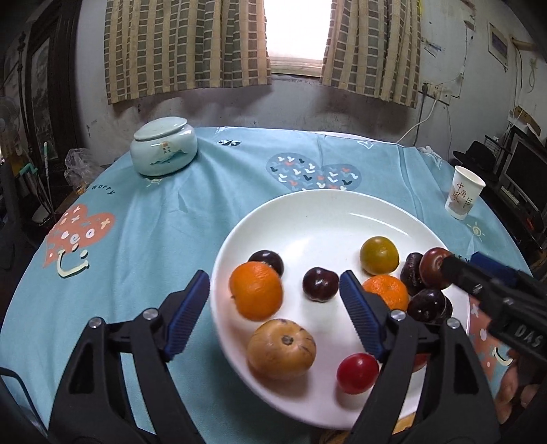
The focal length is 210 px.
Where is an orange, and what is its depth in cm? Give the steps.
Position in the image: (256, 291)
Edges: (233, 300), (281, 281)
Apparent span = sqrt((281 - 233)^2 + (300 - 281)^2) = 52 px
Physical span: about 4.0 cm
Depth = focal length * physical span / apparent span = 210 * 4.0 / 52 = 16.2 cm
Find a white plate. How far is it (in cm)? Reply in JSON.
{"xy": [318, 212], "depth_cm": 25.1}
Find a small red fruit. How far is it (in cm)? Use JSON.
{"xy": [357, 373], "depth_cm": 10.0}
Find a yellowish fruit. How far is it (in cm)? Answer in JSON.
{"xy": [379, 255], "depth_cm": 17.7}
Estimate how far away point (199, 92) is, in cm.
83.0
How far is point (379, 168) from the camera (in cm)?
38.2
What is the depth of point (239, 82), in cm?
71.0
